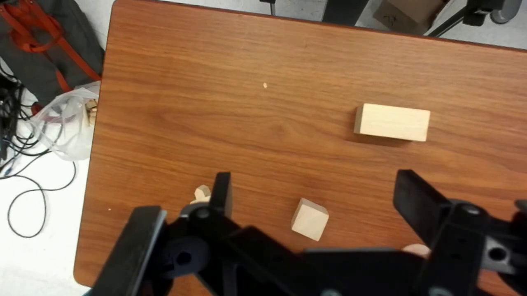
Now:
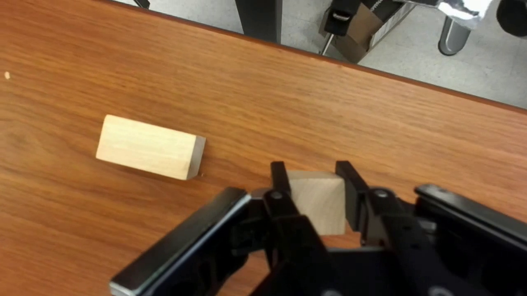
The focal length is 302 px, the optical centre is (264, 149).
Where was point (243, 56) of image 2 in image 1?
[439, 52]
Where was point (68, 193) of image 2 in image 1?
[319, 162]
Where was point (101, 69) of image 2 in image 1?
[334, 73]
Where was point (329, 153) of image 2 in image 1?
[511, 114]
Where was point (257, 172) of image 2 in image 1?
[456, 133]
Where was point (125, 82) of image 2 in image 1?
[352, 80]
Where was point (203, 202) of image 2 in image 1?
[419, 158]
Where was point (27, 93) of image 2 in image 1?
[281, 96]
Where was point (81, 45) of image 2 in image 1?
[317, 58]
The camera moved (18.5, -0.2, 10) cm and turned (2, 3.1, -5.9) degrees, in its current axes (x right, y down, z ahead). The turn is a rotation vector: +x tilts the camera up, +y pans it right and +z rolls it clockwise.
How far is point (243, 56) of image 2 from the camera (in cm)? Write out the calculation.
Same point in image 1: (439, 52)
Lens distortion: small
Without the rotation = (439, 52) rotated by (-2, -3.1, 5.9) degrees = (424, 83)
Shift in x = 424 - 243 = 181 px
Pixels from centre = 424 - 264 = 160 px
Depth = (focal length · move right - pixels from centre · move ahead) / shift = (302 · 18.5 - 160 · 10) / 181 = (5587 - 1600) / 181 = 3987 / 181 = 22.0 cm
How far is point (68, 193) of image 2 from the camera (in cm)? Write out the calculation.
Same point in image 1: (319, 162)
Lens distortion: small
Without the rotation = (319, 162) rotated by (-2, -3.1, 5.9) degrees = (300, 177)
Shift in x = 300 - 68 = 232 px
Pixels from centre = 300 - 264 = 36 px
Depth = (focal length · move right - pixels from centre · move ahead) / shift = (302 · 18.5 - 36 · 10) / 232 = (5587 - 360) / 232 = 5227 / 232 = 22.5 cm
